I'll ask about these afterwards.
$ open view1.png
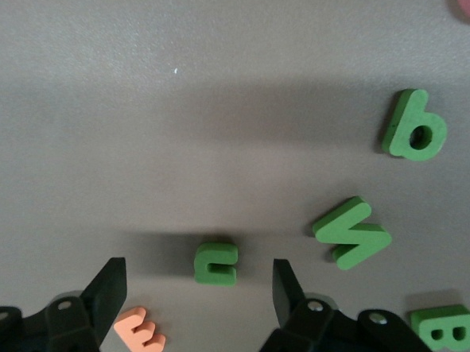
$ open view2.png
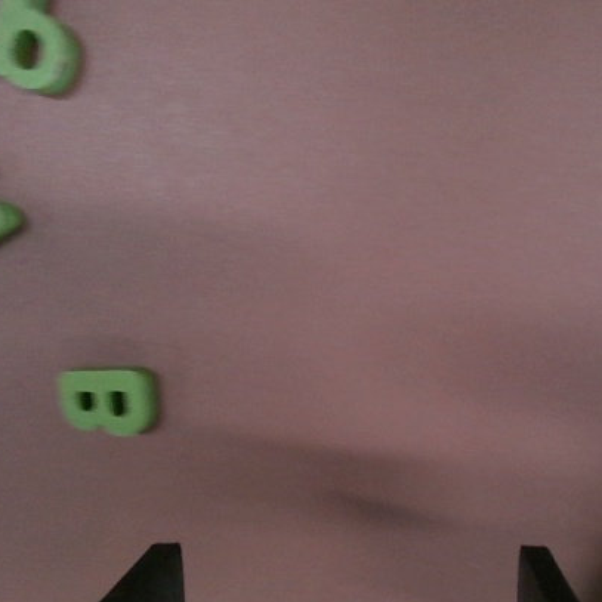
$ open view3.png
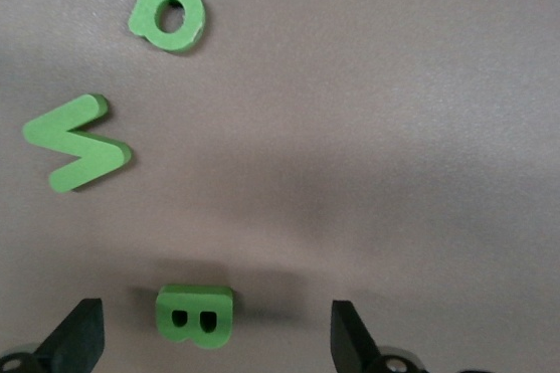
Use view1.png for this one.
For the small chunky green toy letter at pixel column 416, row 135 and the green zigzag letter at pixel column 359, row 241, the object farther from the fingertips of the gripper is the small chunky green toy letter.
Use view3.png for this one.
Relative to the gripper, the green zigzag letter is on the left.
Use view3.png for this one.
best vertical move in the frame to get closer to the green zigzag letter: up
